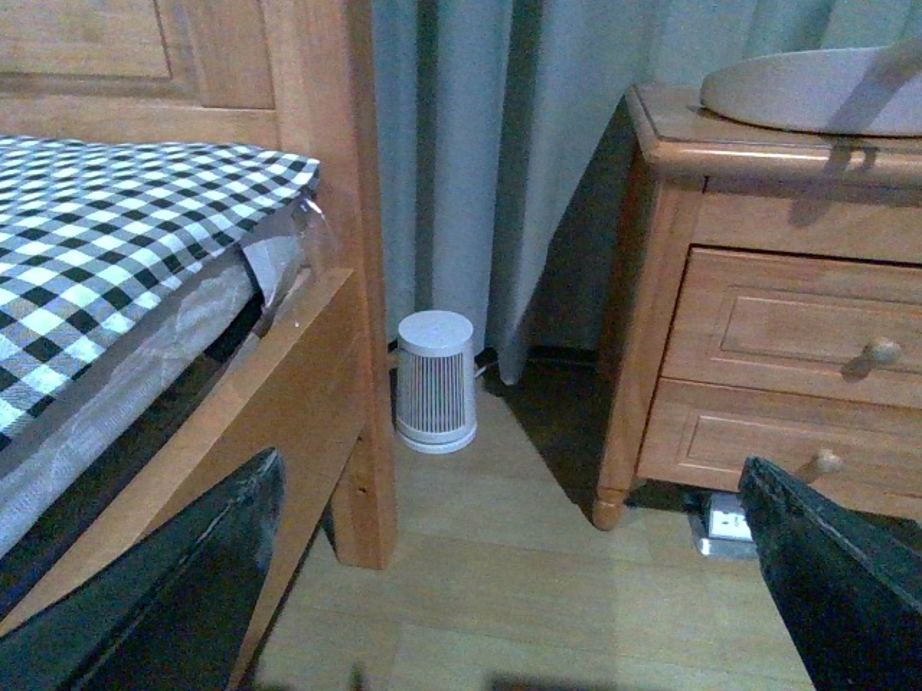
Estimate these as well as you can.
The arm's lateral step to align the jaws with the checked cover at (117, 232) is 17 cm left.
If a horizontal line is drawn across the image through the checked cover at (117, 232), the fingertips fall below it.
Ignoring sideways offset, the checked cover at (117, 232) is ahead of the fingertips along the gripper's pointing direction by 19 cm.
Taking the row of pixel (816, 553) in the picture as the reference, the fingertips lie above it.
